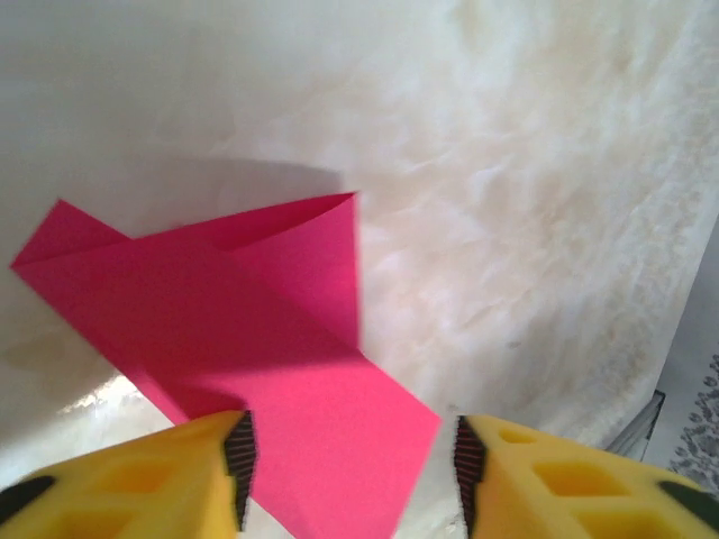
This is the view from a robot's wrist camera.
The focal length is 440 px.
(1) How much distance lies between the surface at (283, 75) and the surface at (533, 102), point to point? (in cm) Answer in a sentence.
Solution: They're about 11.7 cm apart.
(2) Can you tell how far the surface at (329, 107) is from the camera? (in cm) Tell me briefly.
Solution: 11.5 cm or so.
(3) Estimate depth: the surface at (69, 297). (in cm) Tell me briefly.
Solution: Roughly 8.7 cm.
(4) Straight-line distance, the surface at (487, 510) to the surface at (552, 345)? (in cm) Answer in a sentence.
Solution: They're about 22.2 cm apart.
(5) How far into the scene is the surface at (533, 102), counting from the camera? (in cm) Answer in a sentence.
Solution: It's about 17.7 cm away.
(6) what's the gap in depth from the surface at (487, 510) to the surface at (552, 345)
(in cm) Tell me briefly.
Solution: Just about 19.8 cm.
(7) between the surface at (283, 75) and the surface at (552, 145) which is further from camera
Answer in a sentence.
Solution: I think the surface at (552, 145).
(8) In three-dimensional space, how far apart are the surface at (552, 145) and the surface at (329, 107)? (in cm) Answer in a sentence.
Solution: That's roughly 12.8 cm.
